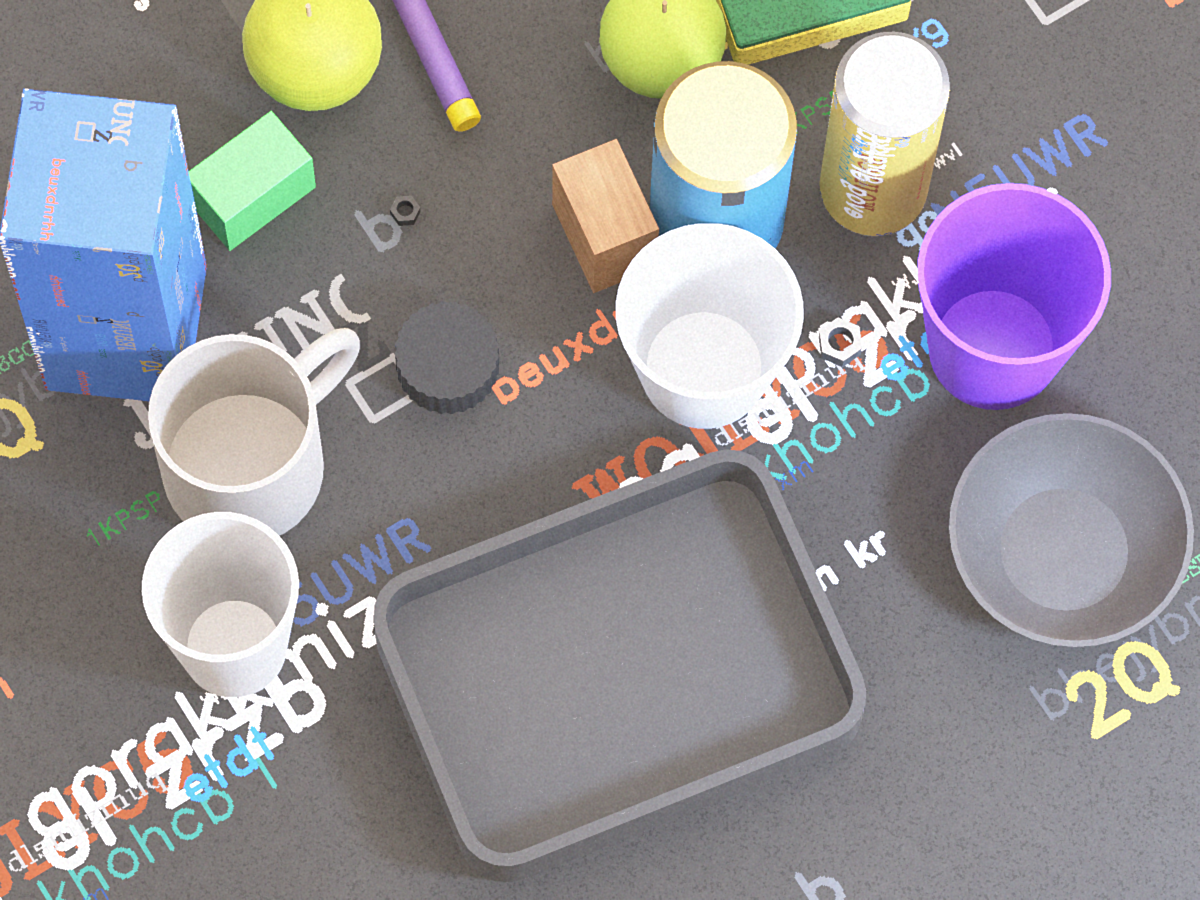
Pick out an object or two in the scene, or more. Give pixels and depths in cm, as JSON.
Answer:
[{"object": "mug", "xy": [245, 426], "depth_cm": 219.7}, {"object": "block", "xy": [251, 180], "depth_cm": 220.1}]

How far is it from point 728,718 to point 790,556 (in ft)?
0.27

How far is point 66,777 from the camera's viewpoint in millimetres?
2145

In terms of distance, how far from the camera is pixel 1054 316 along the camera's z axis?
2207 millimetres

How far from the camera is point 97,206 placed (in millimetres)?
2020

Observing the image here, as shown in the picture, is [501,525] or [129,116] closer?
[129,116]

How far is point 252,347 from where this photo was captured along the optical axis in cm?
213.6

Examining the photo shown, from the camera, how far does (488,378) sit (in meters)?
2.19

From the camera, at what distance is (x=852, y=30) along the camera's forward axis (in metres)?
2.26

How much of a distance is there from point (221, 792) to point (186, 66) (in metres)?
0.37

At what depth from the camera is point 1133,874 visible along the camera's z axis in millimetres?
2136

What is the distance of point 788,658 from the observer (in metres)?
2.17

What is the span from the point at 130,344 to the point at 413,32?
0.780 feet

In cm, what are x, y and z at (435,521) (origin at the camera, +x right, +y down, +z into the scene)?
(-7.9, 3.4, 218.7)

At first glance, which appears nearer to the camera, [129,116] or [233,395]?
[129,116]

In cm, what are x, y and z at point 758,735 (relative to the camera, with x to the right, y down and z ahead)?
(7.5, 13.4, 215.2)

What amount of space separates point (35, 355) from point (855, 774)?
0.43m
